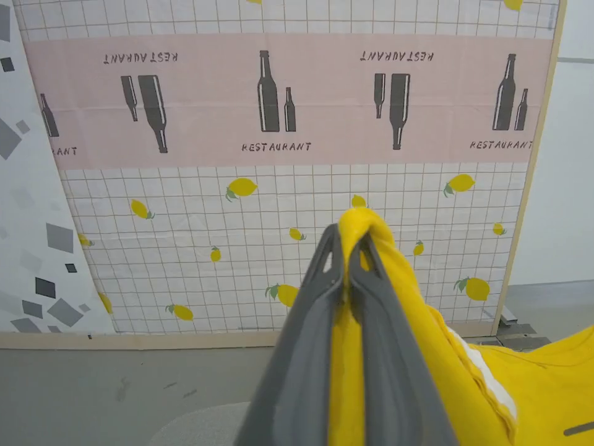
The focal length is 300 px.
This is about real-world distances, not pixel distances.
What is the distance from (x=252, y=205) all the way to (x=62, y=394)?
79.0 centimetres

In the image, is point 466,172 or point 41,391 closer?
point 466,172

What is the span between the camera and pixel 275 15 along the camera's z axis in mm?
653

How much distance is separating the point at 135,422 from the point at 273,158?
0.78 meters

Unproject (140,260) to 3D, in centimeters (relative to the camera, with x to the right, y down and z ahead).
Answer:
(-44.2, 10.5, 92.2)

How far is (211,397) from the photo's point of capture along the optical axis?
35.06 inches

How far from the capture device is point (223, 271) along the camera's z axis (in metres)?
0.92

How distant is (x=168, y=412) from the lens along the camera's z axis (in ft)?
2.84

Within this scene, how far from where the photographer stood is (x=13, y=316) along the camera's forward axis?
103.3cm

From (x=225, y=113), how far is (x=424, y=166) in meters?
0.52

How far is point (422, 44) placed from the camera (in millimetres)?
654

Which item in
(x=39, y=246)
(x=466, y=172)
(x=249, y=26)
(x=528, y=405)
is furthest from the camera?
(x=39, y=246)

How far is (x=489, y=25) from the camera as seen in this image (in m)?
0.62

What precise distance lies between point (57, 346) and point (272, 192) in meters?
0.91

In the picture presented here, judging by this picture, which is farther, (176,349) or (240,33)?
(176,349)

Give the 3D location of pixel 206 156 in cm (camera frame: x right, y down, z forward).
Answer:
(-22.4, -16.8, 78.9)

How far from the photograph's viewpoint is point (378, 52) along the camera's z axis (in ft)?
2.19

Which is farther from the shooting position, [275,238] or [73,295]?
[73,295]

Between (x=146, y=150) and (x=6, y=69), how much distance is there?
0.35 meters

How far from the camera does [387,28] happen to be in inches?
25.44

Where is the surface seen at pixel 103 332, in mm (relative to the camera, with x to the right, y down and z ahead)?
(-614, 350, 1042)

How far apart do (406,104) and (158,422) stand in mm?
1025

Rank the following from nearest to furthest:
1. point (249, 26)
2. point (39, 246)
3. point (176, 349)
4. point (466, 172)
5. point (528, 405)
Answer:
point (528, 405)
point (249, 26)
point (466, 172)
point (39, 246)
point (176, 349)
